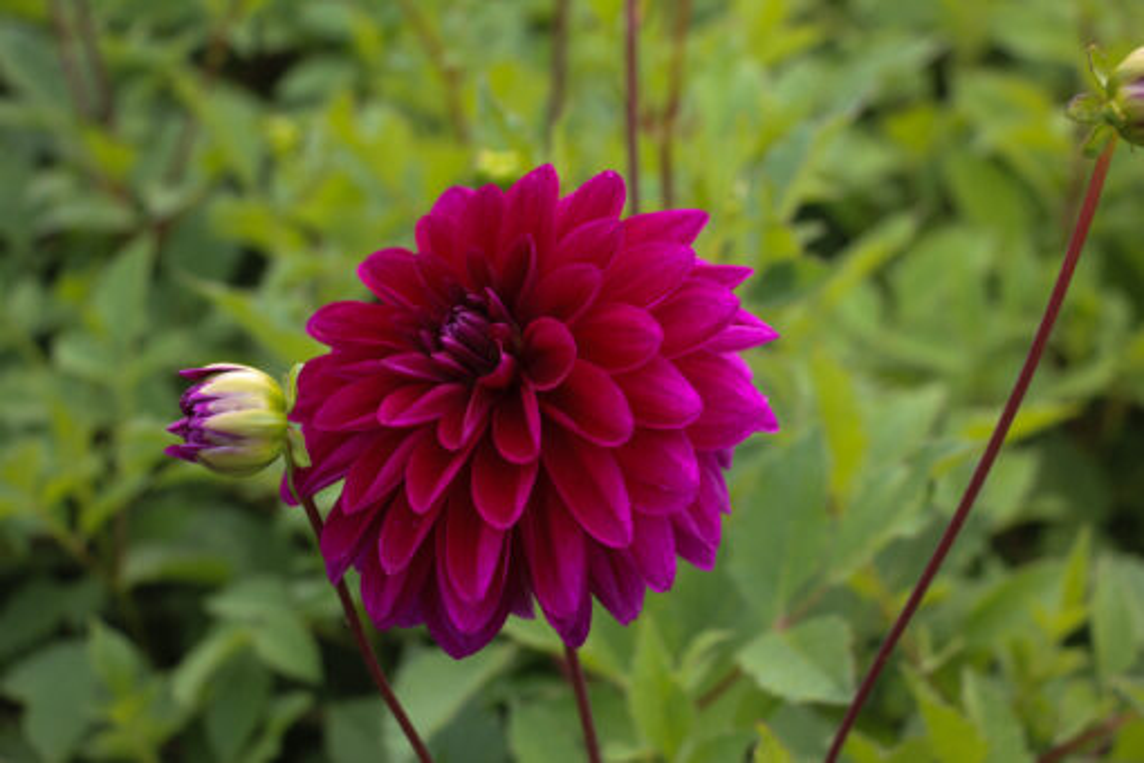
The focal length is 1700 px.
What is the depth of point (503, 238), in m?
0.394
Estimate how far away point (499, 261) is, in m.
0.395
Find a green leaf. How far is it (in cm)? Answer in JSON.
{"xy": [1113, 620], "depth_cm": 58.4}
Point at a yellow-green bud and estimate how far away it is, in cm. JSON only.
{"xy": [229, 420], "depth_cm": 38.8}
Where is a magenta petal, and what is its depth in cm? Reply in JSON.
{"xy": [555, 555], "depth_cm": 37.6}
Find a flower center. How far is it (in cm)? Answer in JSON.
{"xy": [476, 333], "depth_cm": 39.3}
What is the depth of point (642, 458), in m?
0.376
